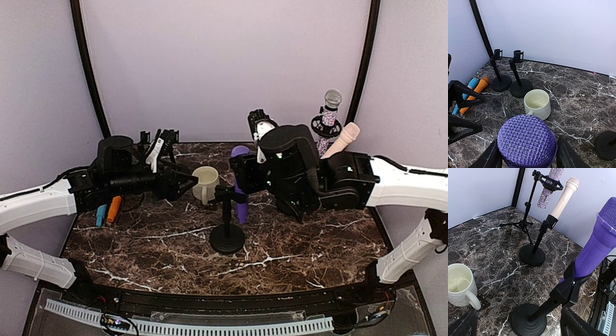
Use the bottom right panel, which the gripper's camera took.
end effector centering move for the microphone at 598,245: 10.0 centimetres to the right; 4.4 centimetres up.
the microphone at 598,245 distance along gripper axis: 5.8 centimetres.
